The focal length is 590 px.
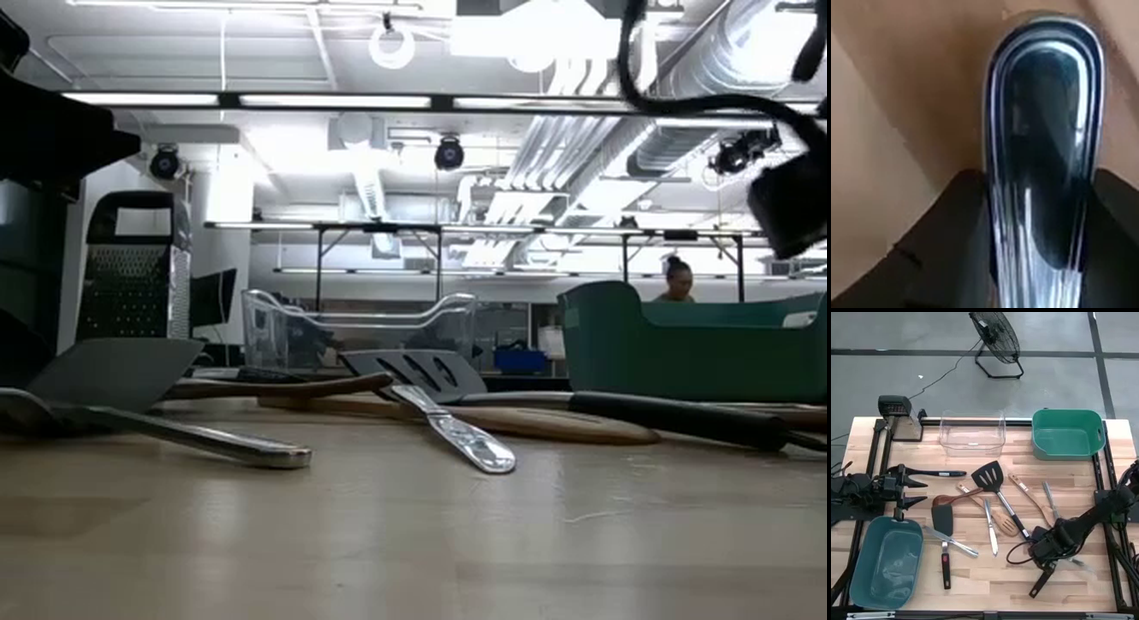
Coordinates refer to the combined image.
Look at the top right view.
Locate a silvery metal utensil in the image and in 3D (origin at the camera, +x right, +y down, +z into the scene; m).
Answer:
(1042, 110), at (0.010, -0.008, 0.099)

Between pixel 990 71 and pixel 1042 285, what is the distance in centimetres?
4.0

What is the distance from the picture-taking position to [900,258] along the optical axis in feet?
0.237

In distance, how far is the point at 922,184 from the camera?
0.402ft

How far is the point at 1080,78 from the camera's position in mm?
98

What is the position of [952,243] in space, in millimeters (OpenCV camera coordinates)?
(-4, 11, 76)

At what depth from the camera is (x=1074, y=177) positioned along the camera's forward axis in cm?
10.3

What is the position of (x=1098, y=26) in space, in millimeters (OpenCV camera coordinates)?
(22, -24, 108)

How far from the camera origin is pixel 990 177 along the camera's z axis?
10.5cm

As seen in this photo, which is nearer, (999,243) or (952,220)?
(952,220)

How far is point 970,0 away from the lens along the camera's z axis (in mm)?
107

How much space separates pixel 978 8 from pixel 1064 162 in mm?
33

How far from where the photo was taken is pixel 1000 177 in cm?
10.4

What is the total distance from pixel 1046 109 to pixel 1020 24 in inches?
0.59

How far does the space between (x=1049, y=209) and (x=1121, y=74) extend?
0.100ft

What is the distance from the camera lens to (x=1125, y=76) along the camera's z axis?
0.112 m
